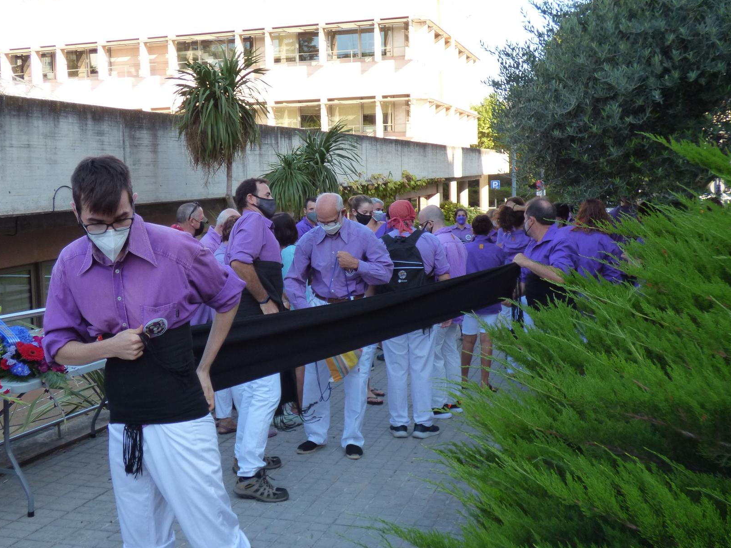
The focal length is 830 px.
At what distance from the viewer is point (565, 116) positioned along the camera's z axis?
762cm

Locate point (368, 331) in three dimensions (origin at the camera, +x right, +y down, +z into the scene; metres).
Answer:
(0.02, 0.43, 6.19)

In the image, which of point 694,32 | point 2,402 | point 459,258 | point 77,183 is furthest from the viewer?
point 459,258

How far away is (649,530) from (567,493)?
18 cm

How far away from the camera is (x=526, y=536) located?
1880 millimetres

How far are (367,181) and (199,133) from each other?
7713 millimetres

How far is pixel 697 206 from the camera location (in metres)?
2.77

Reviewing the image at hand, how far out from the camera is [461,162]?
3827cm

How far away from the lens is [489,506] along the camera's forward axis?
2004mm

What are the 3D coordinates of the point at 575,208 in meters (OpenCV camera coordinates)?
(2.53, -0.79, 10.06)

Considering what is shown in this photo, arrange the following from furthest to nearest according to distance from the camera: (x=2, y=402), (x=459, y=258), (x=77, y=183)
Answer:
(x=459, y=258) > (x=2, y=402) > (x=77, y=183)

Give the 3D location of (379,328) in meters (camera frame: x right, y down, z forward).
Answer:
(0.11, 0.41, 6.29)

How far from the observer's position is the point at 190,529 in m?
3.26

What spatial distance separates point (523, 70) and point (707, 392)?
24.9 ft

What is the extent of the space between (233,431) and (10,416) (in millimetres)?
2226

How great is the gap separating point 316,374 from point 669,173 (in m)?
3.59

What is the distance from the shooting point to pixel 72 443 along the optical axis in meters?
7.35

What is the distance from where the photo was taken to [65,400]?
752cm

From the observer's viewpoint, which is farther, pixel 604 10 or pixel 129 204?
pixel 604 10

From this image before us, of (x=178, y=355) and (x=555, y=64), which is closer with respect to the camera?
(x=178, y=355)

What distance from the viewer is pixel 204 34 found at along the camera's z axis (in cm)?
4952

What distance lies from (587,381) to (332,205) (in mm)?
5012
